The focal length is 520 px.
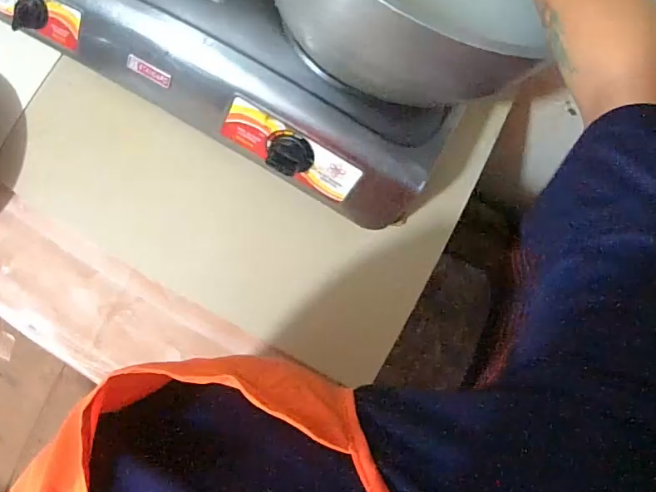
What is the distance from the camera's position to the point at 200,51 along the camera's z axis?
1.762 ft

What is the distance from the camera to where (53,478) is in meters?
0.251

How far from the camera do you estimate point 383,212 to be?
60.9 cm

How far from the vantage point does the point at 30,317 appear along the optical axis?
0.572 meters

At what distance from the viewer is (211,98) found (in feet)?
1.867

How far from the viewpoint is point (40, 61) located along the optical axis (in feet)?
1.944

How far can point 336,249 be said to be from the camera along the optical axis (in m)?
0.637

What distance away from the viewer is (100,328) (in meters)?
0.594

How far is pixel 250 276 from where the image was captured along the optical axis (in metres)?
0.621
